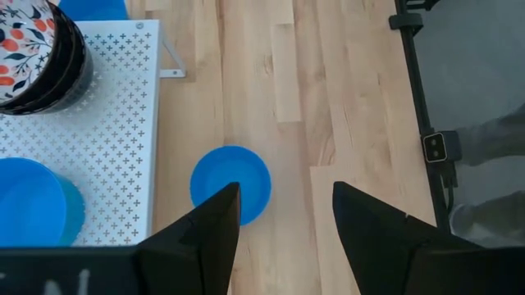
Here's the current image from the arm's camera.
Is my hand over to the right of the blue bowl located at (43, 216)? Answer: Yes
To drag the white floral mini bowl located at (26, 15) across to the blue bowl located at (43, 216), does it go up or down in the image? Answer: Down
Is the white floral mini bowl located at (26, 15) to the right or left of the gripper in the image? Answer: Left
